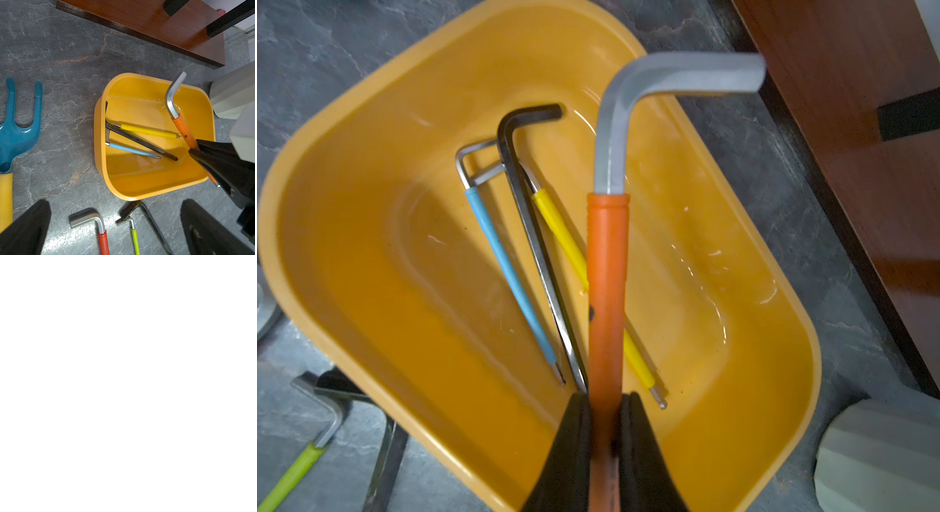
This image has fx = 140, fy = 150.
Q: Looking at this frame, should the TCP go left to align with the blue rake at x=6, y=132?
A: yes
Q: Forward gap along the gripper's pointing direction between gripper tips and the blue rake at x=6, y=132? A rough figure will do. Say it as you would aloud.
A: nine centimetres
